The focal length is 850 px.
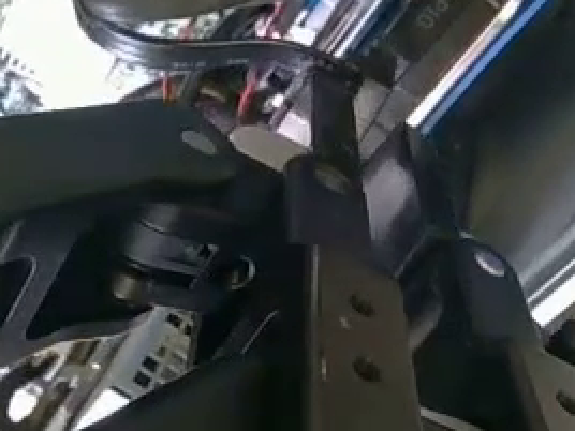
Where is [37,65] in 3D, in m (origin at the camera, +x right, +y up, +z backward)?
(-0.104, 0.063, -0.358)

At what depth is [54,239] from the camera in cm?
9.8

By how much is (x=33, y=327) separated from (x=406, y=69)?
99 millimetres

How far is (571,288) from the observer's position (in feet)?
0.598

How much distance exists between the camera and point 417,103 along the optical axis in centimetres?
18.3

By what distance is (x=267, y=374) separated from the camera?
91 mm

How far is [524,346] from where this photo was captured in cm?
10.4

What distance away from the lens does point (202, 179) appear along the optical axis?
10.8 cm

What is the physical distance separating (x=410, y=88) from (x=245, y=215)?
79 millimetres

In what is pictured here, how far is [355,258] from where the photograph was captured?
0.104 m

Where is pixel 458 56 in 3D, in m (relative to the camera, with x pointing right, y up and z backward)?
(0.036, 0.033, -0.176)

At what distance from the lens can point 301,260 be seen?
0.328 feet

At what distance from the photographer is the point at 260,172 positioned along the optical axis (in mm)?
119

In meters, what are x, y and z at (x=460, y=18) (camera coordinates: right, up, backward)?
(0.035, 0.040, -0.170)
